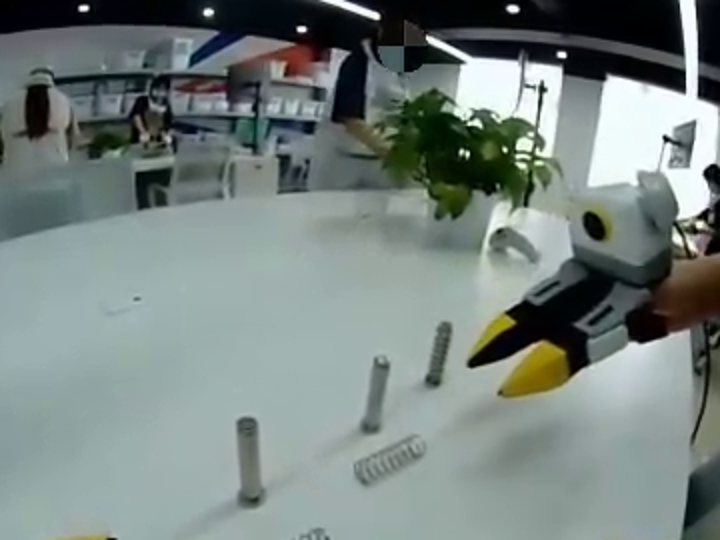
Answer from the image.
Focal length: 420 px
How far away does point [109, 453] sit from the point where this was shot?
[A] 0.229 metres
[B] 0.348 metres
A
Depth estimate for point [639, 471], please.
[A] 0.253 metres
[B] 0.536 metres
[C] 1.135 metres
A
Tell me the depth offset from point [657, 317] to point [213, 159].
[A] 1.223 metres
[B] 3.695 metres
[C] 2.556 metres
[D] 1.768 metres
C
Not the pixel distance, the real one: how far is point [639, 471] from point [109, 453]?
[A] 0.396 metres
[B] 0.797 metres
A
